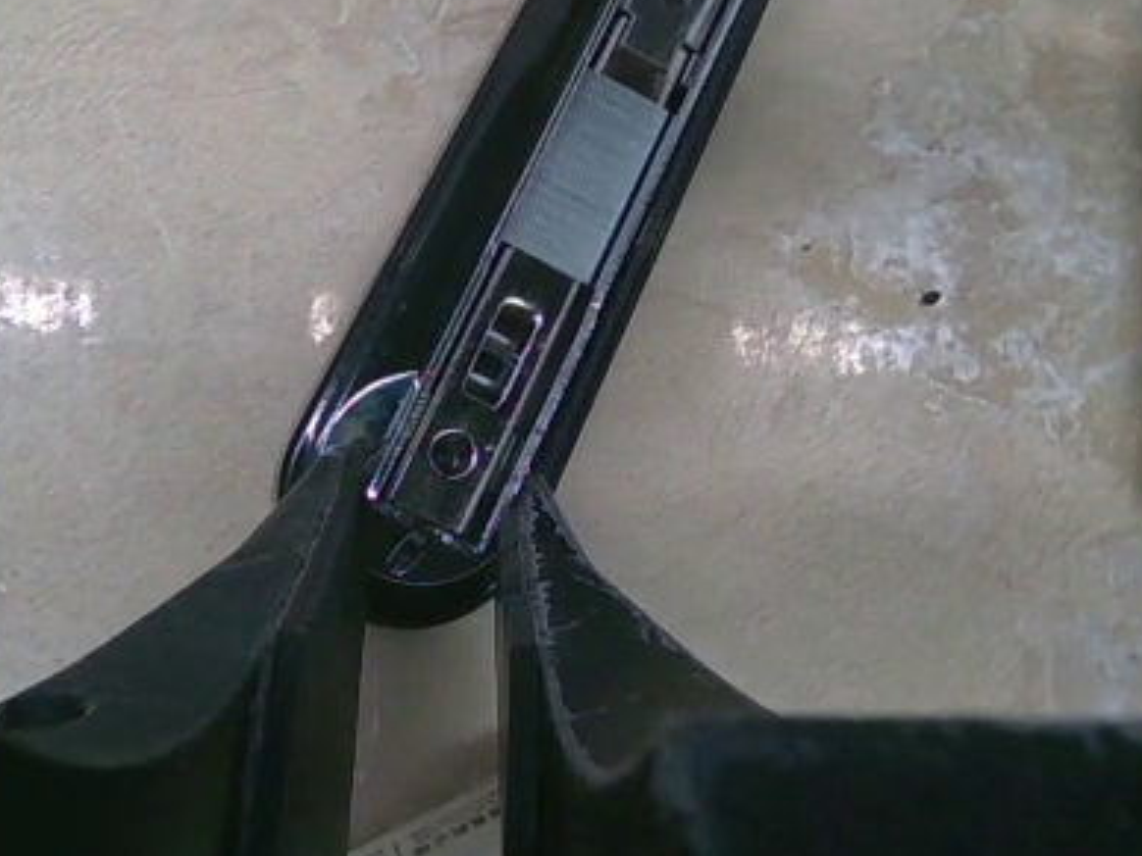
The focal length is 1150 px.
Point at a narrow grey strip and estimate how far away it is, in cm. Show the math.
Location: (584, 175)
Opposite edges: (541, 154), (628, 197)
Size in the image = sqrt((628 - 541)^2 + (197 - 154)^2) = 97 px
Actual size ≈ 1.3 cm
Depth = focal length * actual size / size in the image = 1150 * 1.3 / 97 = 15.4 cm
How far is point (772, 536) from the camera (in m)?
0.17
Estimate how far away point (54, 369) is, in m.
0.16
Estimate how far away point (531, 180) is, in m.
0.15
